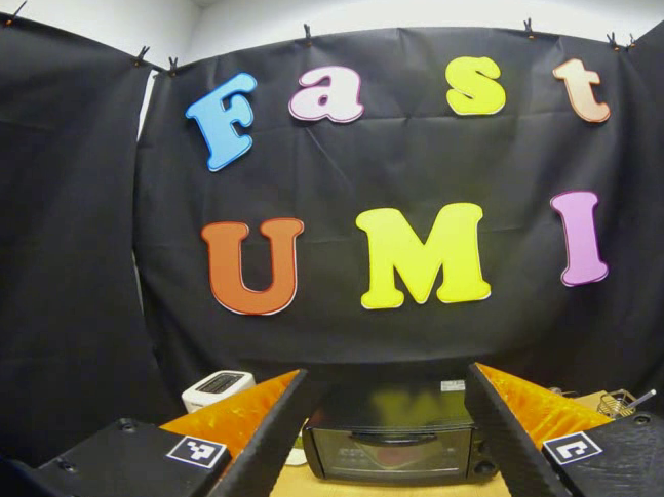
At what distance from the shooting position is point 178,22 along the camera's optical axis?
46.78 inches

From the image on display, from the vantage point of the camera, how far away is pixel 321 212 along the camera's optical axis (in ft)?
2.893

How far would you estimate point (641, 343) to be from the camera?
596 millimetres

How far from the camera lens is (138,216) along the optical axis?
0.893 metres

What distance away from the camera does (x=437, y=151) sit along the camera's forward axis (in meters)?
0.815

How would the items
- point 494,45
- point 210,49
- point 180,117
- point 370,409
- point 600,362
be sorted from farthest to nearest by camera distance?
point 210,49 > point 180,117 > point 494,45 > point 600,362 > point 370,409

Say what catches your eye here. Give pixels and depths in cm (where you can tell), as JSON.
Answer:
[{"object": "small white toaster", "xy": [216, 388], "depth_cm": 67.6}, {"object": "small wire basket", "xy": [620, 403]}, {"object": "glass door", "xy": [393, 442]}]

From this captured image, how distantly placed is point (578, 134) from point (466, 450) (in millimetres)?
944

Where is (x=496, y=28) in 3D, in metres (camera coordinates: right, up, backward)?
(0.528, 0.878, -0.786)

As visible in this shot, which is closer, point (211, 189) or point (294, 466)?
point (294, 466)

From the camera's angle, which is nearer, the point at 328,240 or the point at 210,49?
the point at 328,240

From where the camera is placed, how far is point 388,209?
2.753ft

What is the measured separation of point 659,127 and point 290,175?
118.4cm

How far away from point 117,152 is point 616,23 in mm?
1988

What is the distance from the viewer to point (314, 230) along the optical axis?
879 millimetres

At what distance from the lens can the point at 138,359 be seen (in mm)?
812

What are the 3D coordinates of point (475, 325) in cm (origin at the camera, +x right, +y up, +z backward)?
(35.5, -22.7, -75.2)

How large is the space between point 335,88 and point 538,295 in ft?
2.930
